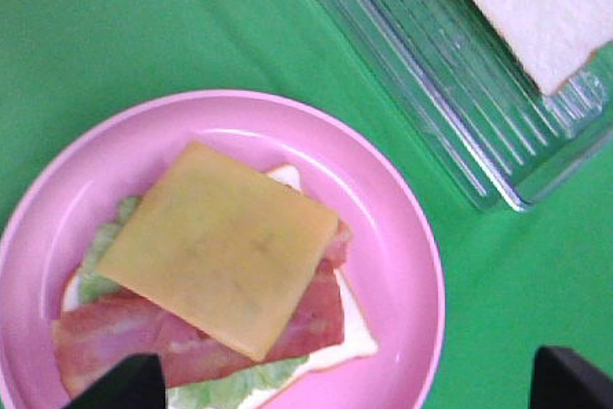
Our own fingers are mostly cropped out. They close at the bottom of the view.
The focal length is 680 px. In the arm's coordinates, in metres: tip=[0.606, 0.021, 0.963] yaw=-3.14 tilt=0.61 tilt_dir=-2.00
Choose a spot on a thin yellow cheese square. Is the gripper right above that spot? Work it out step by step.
Thin yellow cheese square: at (221, 244)
Spot straight below the gripper: (210, 366)
Error right in the image ≈ 0.002 m
Error up in the image ≈ 0.056 m
Image right, in the arm's axes = (cos(yaw), sin(yaw)) = (cos(-3.14), sin(-3.14)) = (-1.000, -0.002)
Image up, in the arm's axes = (-sin(yaw), cos(yaw)) = (0.002, -1.000)
Move = error right · image right + error up · image up = 0.002 · (-1.000, -0.002) + 0.056 · (0.002, -1.000) = (-0.002, -0.056) m
New position = tip + move = (0.606, 0.021) + (-0.002, -0.056) = (0.604, -0.035) m
Length of the move = √((-0.002)² + (-0.056)²) = 0.056 m
Lined up (within 0.02 m)? 0.056 ≥ 0.02, so no
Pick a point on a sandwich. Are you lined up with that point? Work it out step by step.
Sandwich: at (215, 274)
Spot straight below the gripper: (210, 366)
Error right in the image ≈ 0.000 m
Error up in the image ≈ 0.041 m
Image right, in the arm's axes = (cos(yaw), sin(yaw)) = (cos(-3.14), sin(-3.14)) = (-1.000, -0.002)
Image up, in the arm's axes = (-sin(yaw), cos(yaw)) = (0.002, -1.000)
Move = error right · image right + error up · image up = 0.000 · (-1.000, -0.002) + 0.041 · (0.002, -1.000) = (0.000, -0.041) m
New position = tip + move = (0.606, 0.021) + (0.000, -0.041) = (0.606, -0.020) m
Length of the move = √(0.000² + (-0.041)²) = 0.041 m
Lined up (within 0.02 m)? 0.041 ≥ 0.02, so no
